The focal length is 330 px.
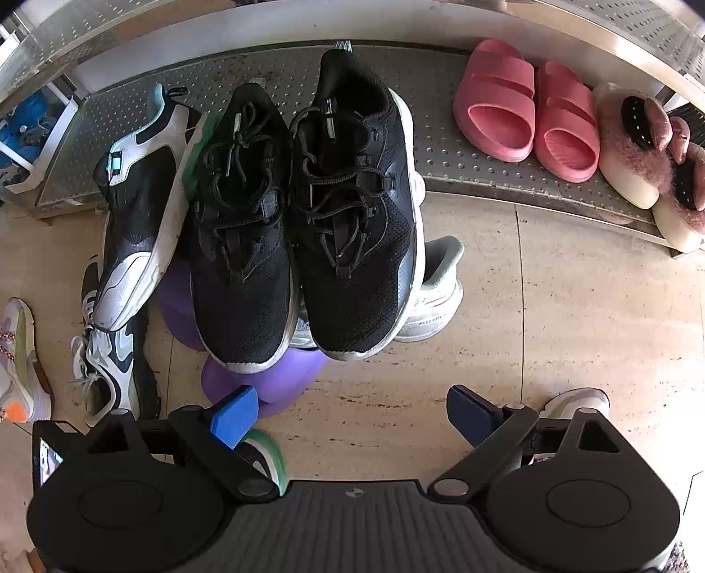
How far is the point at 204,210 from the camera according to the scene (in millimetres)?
227

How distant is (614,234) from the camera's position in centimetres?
40.0

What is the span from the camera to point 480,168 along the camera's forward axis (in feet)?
1.23

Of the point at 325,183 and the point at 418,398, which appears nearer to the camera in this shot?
the point at 325,183

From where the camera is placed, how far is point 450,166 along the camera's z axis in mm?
375

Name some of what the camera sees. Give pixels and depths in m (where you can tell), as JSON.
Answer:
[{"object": "pink slides", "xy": [527, 115], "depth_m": 0.332}, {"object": "floor", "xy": [576, 309], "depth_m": 0.377}, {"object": "furry slippers", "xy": [648, 169]}]

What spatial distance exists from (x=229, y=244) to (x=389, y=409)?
25.0 cm

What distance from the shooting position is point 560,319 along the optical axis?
37.5 centimetres

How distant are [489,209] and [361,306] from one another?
276mm

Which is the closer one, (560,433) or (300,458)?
(560,433)

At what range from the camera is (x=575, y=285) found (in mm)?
385

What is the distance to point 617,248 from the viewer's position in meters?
0.40

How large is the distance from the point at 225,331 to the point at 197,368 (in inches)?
7.55

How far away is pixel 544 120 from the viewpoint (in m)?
0.34

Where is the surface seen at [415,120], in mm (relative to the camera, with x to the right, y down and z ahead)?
(82, -219, 396)

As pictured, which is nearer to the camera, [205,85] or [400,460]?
[400,460]

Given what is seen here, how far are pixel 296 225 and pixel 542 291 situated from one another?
32.8 centimetres

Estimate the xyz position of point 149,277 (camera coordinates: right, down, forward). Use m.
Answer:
(-0.170, -0.010, 0.244)
